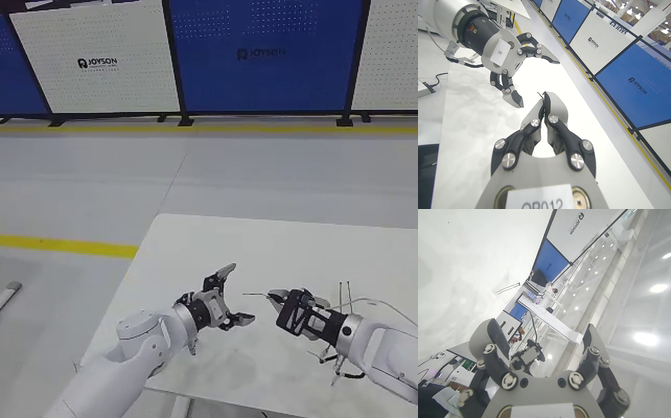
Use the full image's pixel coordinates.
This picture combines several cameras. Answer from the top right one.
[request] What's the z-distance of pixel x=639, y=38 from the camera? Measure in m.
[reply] 1.61m
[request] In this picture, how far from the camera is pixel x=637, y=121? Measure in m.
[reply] 1.75m
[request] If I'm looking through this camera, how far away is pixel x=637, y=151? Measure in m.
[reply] 1.56m
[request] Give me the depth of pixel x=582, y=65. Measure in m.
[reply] 2.48m
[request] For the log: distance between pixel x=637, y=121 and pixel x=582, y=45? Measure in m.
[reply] 2.15m
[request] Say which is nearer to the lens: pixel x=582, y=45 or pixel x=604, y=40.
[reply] pixel x=604, y=40
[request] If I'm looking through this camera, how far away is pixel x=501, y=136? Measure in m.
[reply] 0.24m
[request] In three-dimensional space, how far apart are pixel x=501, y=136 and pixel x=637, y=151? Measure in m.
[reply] 2.32m
